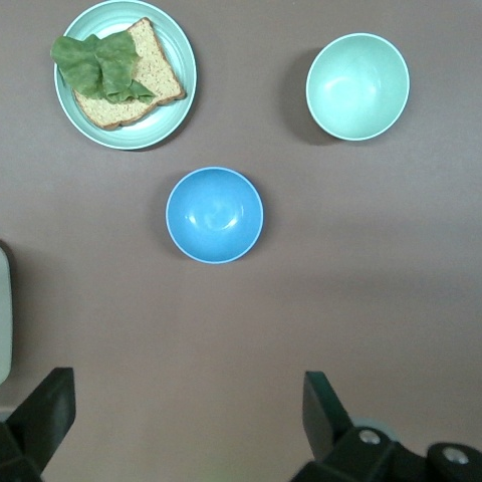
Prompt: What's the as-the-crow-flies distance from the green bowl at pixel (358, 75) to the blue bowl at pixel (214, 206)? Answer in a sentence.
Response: The blue bowl at pixel (214, 206) lies at a distance from the green bowl at pixel (358, 75) of about 27.4 centimeters.

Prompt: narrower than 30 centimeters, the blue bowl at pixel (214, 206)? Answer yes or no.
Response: yes

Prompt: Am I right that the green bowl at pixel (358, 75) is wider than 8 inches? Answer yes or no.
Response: no

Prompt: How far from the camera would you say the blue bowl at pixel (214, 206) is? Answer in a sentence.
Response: In camera coordinates, the blue bowl at pixel (214, 206) has a depth of 58.1 centimeters.

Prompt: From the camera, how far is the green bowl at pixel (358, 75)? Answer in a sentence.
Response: The range from the camera to the green bowl at pixel (358, 75) is 54.4 centimeters.

